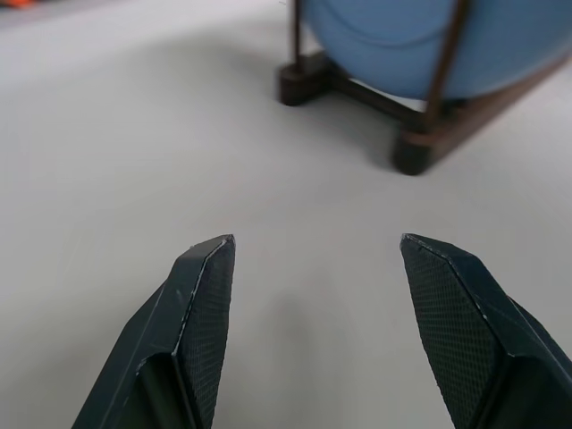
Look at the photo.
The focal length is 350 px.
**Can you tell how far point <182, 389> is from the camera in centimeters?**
6.1 cm.

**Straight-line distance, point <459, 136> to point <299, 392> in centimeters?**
16.4 cm.

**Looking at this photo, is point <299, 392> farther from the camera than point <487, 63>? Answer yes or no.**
No.

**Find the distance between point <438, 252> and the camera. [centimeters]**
8.1 cm.

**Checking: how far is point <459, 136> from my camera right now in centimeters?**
19.7 cm.

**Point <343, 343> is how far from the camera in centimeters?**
11.4 cm.

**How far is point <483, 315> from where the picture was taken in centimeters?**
6.3 cm.

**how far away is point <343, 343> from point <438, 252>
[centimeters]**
5.0 cm.

